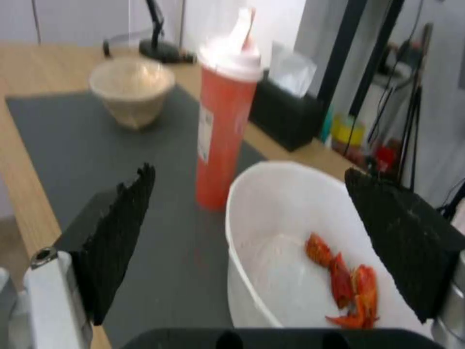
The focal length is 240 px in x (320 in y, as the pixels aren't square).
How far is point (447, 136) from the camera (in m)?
1.99
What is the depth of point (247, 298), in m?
0.20
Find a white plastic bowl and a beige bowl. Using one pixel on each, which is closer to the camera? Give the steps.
White plastic bowl: pixel (280, 201), depth ≈ 35.4 cm
Beige bowl: pixel (133, 85), depth ≈ 55.6 cm
Compare the depths: 35.4 < 55.6
Closer: white plastic bowl
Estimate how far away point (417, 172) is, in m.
2.18
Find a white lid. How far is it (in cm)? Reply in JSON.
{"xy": [231, 56], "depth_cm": 28.3}
